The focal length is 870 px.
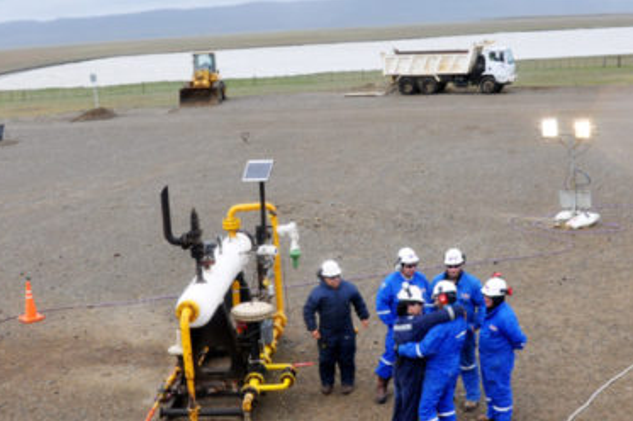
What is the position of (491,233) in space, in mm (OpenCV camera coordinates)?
(3160, 411, 15632)

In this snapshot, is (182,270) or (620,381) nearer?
(620,381)

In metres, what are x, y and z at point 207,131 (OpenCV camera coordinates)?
(-3.96, -2.90, 31.94)

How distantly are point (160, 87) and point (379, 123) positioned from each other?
1255 inches

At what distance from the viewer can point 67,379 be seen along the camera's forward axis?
10.4m

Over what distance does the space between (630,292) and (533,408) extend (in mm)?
3995

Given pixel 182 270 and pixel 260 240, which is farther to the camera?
pixel 182 270

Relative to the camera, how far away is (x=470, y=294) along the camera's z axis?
890cm

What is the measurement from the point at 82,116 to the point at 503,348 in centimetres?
3375

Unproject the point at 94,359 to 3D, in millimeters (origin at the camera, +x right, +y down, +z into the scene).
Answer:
(-2774, 1852, 11030)

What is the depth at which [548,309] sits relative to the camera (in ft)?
38.2

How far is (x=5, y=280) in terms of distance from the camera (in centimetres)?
1462

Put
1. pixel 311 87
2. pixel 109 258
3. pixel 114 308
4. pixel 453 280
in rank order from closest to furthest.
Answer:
pixel 453 280 < pixel 114 308 < pixel 109 258 < pixel 311 87

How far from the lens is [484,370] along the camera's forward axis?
8478mm

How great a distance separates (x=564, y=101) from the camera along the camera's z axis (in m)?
36.6

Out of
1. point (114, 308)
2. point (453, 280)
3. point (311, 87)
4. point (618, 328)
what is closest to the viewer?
point (453, 280)

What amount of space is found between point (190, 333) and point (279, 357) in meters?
1.84

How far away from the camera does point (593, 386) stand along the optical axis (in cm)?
926

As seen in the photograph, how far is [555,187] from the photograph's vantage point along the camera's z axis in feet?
62.8

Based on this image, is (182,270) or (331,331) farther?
(182,270)

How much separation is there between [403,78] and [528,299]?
32.3m

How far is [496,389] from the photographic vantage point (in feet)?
27.4

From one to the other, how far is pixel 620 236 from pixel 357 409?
767cm
